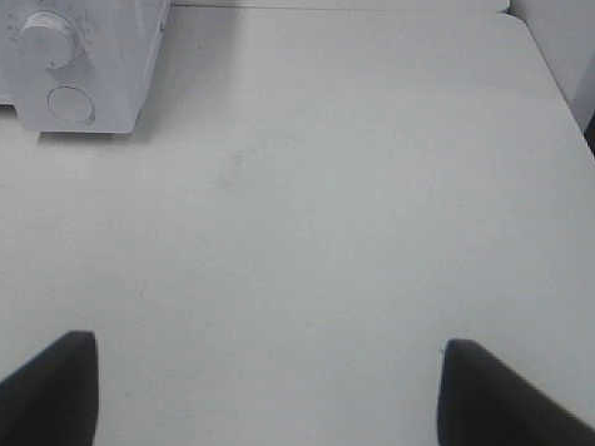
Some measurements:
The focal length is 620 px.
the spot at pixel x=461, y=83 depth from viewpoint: 24 inches
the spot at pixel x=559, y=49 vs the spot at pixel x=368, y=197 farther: the spot at pixel x=559, y=49
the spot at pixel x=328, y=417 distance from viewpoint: 15 inches
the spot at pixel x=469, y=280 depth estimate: 18 inches
